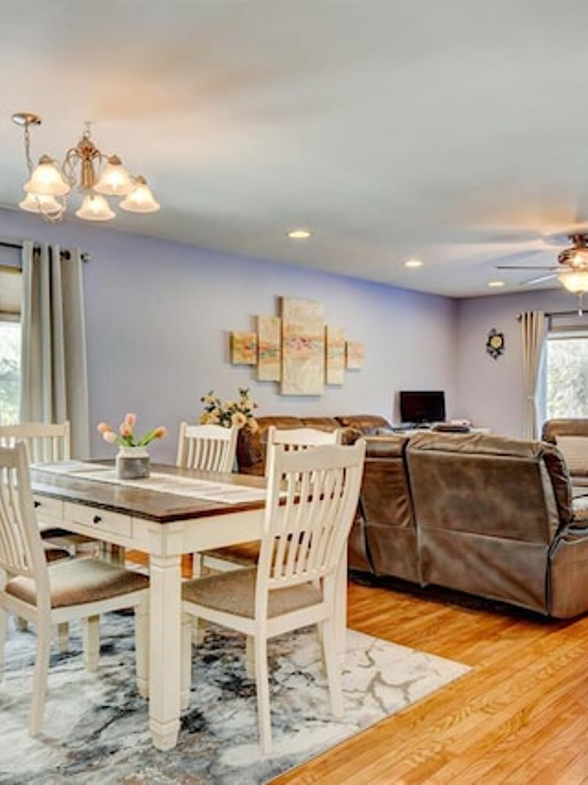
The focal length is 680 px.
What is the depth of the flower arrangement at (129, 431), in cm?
318.8
